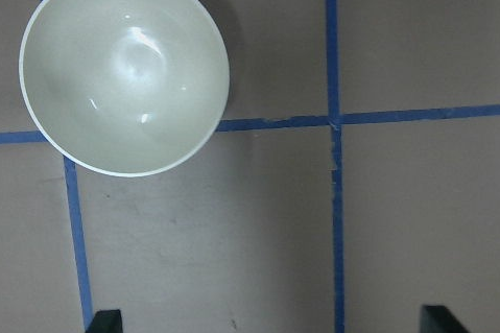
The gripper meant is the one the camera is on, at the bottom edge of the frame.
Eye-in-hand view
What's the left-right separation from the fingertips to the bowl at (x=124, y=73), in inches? Left by 4 in.
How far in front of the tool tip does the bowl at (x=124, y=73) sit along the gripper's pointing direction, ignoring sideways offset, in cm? 27 cm.
